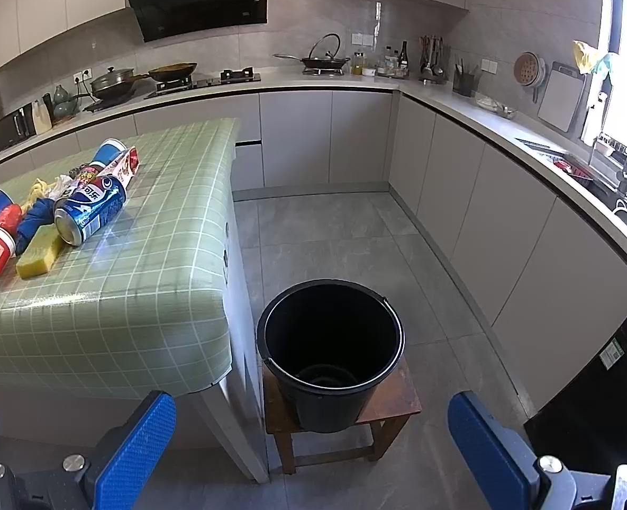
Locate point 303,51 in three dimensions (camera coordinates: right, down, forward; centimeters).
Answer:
(-6.4, -145.1, 197.2)

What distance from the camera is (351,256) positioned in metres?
1.710

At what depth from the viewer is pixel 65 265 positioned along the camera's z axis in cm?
34.0

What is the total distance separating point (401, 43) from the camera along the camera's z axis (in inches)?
78.01

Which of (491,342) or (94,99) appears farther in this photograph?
(94,99)

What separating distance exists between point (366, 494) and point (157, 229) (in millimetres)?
975

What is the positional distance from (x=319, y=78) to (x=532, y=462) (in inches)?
81.34

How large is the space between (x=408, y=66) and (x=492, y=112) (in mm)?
915

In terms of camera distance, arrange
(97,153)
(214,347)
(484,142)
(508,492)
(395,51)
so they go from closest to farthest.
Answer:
(508,492) → (214,347) → (97,153) → (484,142) → (395,51)

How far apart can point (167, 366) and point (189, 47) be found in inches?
88.99

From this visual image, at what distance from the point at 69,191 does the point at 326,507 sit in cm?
106.3

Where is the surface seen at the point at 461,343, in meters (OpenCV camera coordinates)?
(0.646, 0.371, 1.274)

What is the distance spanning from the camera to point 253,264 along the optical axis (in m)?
1.651

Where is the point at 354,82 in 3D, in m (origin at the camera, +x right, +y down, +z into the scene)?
(0.238, -1.031, 1.733)

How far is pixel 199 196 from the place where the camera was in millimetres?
454

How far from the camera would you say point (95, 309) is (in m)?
0.295

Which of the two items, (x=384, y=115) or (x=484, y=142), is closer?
(x=484, y=142)

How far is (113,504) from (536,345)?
126.5 centimetres

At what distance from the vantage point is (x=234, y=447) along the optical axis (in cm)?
61.5

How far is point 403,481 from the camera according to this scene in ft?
2.779

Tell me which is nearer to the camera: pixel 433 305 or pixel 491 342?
pixel 491 342

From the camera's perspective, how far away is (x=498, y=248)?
1.152 m

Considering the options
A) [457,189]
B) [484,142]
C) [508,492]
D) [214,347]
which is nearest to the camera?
[508,492]
